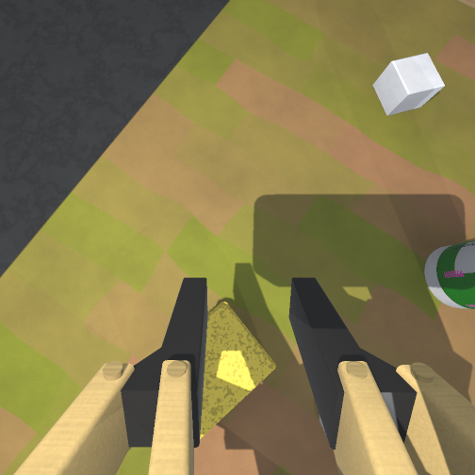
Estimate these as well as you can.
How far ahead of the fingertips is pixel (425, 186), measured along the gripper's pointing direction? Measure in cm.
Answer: ~19 cm
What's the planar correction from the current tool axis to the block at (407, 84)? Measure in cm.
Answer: 16 cm to the right, 9 cm up
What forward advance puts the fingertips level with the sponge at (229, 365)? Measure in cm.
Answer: ~7 cm
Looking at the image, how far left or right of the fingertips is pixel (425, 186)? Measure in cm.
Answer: 18 cm to the right
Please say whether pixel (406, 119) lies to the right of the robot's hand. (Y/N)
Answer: Y
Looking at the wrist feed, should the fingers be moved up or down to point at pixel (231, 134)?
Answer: up
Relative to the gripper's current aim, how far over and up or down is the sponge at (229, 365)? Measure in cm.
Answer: 0 cm to the left, 10 cm down
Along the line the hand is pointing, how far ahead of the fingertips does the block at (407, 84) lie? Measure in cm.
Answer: ~20 cm
